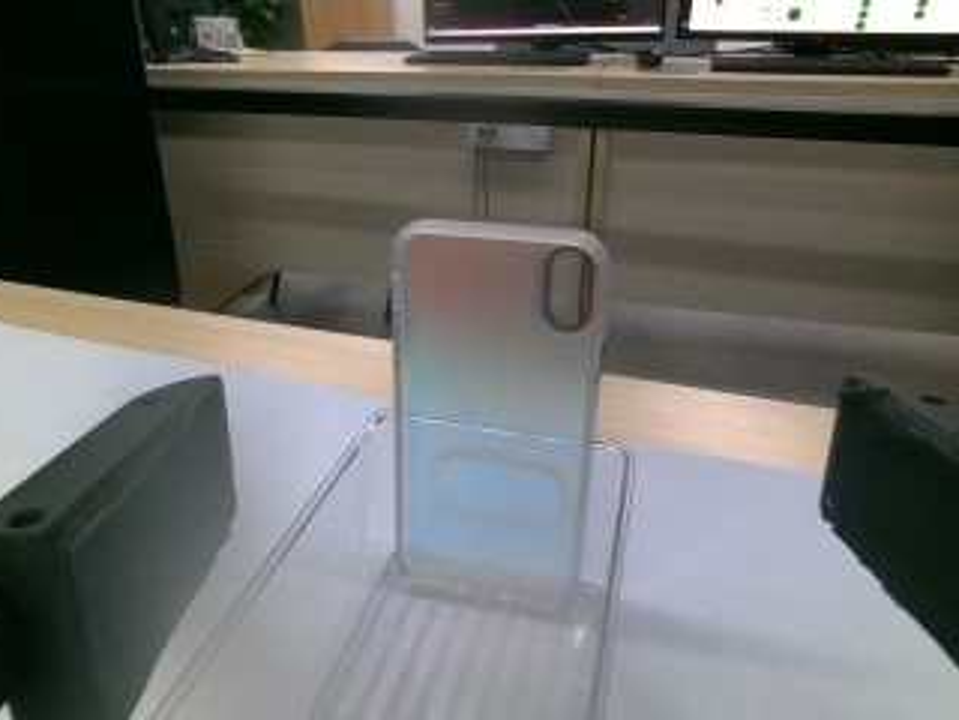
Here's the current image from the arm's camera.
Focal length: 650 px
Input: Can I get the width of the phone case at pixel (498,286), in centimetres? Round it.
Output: 8 cm.
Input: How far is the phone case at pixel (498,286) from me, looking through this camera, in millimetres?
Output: 223 mm.
